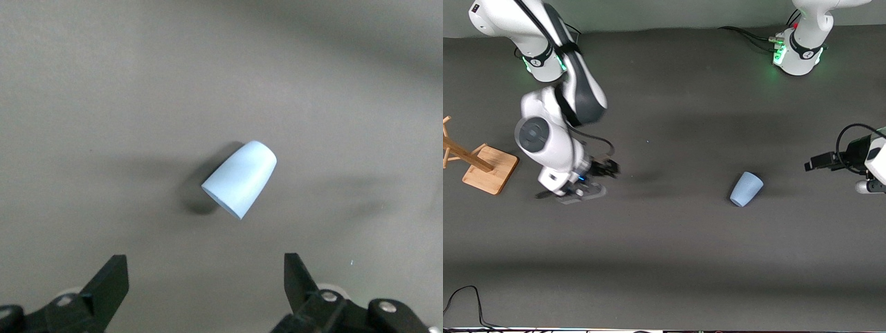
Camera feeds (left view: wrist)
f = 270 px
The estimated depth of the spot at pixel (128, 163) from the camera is 37 centimeters.
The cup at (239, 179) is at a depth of 37 centimeters.
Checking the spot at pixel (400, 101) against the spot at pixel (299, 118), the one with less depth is the spot at pixel (299, 118).
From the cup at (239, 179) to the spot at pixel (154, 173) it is 12 centimeters.
